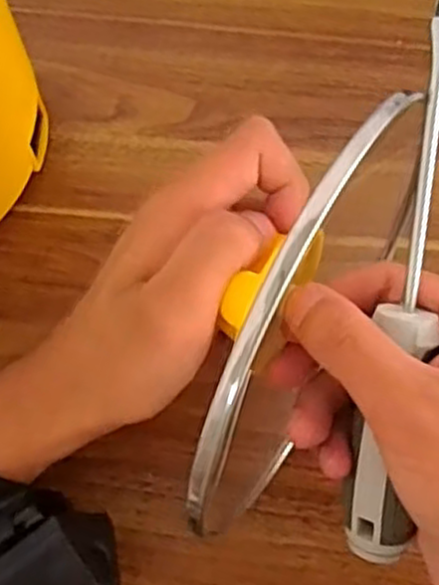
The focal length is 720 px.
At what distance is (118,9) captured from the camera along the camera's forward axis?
16.11 inches

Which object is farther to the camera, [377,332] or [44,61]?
[44,61]

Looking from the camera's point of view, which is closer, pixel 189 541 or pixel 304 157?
pixel 189 541

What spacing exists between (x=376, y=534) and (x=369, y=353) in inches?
2.67

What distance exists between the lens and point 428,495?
0.216 meters

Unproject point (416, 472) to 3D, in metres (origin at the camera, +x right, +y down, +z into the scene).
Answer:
(0.057, 0.052, 0.217)

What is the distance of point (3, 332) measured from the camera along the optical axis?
351 millimetres

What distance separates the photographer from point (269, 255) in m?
0.247

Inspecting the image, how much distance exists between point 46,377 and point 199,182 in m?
0.086

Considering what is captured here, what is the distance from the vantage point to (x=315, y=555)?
313 millimetres

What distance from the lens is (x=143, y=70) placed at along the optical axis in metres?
0.394

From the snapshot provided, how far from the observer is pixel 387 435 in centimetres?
22.0

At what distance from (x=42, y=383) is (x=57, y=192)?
14.5cm

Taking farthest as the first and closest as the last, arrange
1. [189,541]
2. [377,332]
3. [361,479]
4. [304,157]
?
[304,157]
[189,541]
[361,479]
[377,332]

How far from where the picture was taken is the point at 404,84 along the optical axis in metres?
0.387

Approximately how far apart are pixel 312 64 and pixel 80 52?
5.15 inches

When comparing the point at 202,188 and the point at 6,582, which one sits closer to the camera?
the point at 202,188

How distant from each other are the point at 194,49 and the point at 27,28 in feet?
0.321

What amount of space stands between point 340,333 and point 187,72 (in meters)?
0.219

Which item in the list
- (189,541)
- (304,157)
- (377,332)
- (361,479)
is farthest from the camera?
(304,157)

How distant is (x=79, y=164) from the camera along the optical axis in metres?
0.377

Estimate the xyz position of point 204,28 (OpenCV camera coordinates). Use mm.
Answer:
(-8, -150, 399)

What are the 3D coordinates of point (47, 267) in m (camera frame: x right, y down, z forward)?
(-0.085, -0.013, 0.358)
